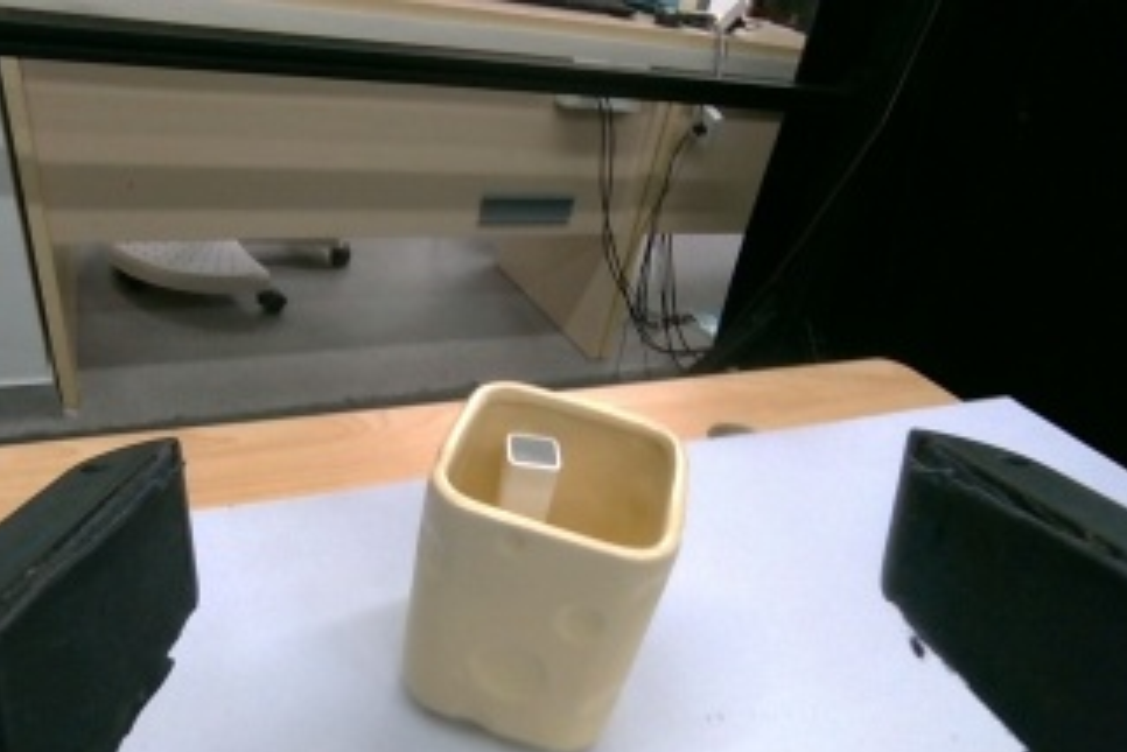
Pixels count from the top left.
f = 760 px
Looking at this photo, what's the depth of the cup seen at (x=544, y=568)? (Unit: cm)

About 23.3 centimeters

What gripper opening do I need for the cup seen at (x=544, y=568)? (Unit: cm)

About 7.9 centimeters

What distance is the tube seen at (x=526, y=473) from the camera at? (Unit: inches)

About 11.1 inches

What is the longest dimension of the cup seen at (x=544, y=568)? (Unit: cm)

About 12.6 centimeters

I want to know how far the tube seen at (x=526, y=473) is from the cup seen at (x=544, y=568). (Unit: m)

About 0.056 meters

